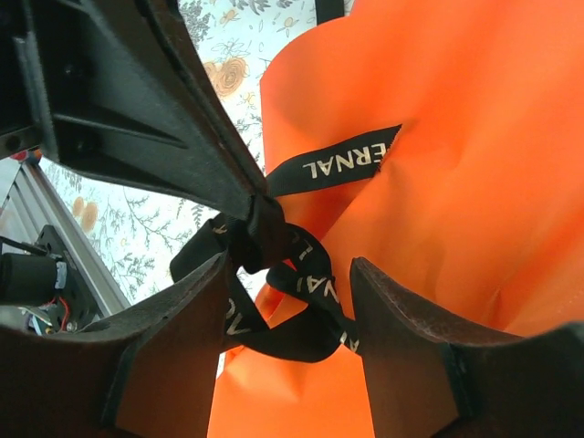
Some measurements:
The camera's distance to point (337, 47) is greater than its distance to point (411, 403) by 13.3 cm.
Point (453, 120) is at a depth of 17.2 cm.
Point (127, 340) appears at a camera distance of 6.1 cm.
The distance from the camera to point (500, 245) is 14.9 cm.
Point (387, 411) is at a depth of 9.4 cm.
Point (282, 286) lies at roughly 18.7 cm from the camera.
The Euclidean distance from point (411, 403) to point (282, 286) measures 11.7 cm.
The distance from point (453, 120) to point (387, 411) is 13.6 cm.
